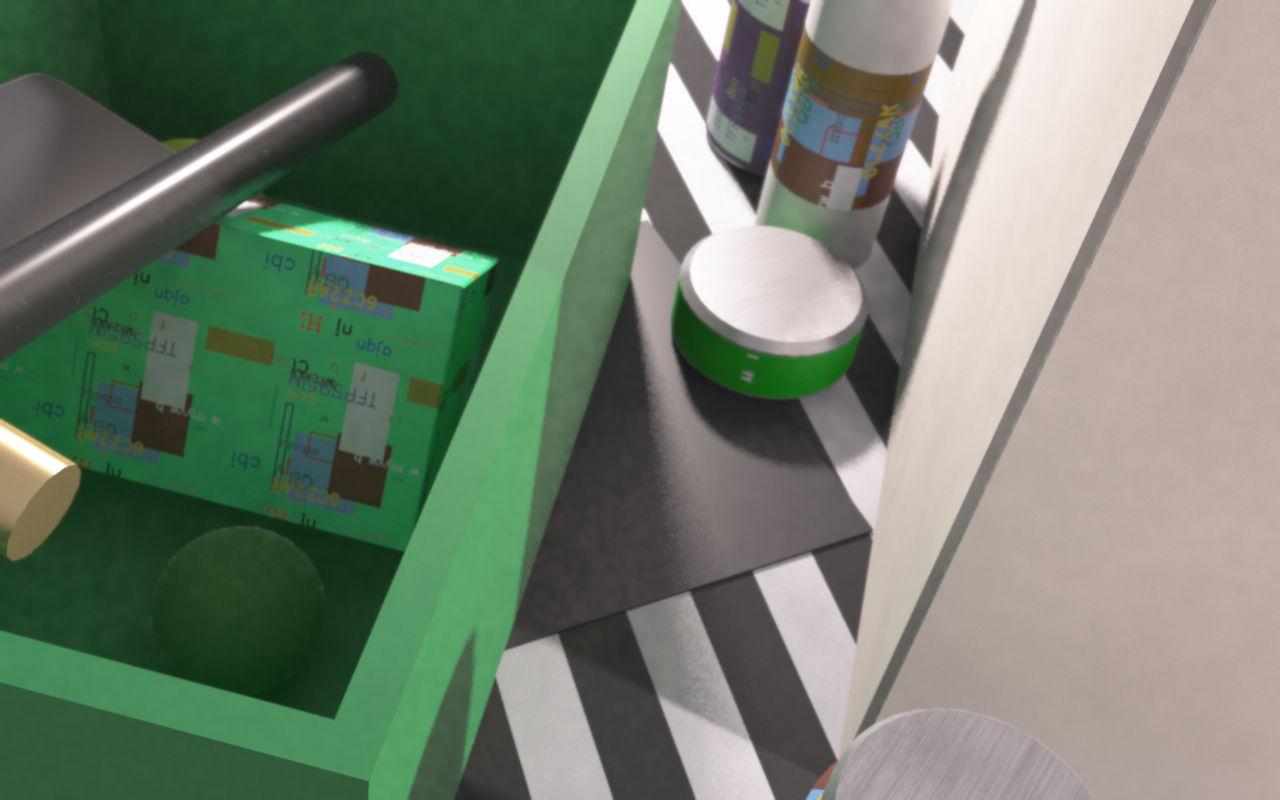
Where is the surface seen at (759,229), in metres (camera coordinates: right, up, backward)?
(0.055, 0.078, -0.687)

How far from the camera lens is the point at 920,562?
0.473 meters

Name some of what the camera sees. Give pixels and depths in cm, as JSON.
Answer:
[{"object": "can", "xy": [768, 312], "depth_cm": 64.7}]

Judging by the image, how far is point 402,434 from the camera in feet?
1.707

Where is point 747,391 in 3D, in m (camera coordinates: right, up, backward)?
(0.047, 0.004, -0.653)

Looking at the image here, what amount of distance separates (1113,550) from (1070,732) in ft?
0.288

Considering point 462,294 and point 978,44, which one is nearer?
point 462,294

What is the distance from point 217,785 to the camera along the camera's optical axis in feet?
1.089

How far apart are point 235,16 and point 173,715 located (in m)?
0.398

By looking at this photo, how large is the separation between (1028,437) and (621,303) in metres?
0.317

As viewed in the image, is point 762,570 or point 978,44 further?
point 978,44

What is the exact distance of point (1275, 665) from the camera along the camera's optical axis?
437 millimetres

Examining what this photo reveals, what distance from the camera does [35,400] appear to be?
53.2cm

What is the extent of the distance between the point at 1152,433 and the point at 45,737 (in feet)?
0.914

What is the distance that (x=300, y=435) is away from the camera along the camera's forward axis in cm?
52.4

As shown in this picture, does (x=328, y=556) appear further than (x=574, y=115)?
No

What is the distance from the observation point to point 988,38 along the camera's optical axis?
69.4 cm

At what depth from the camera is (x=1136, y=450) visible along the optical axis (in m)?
0.393
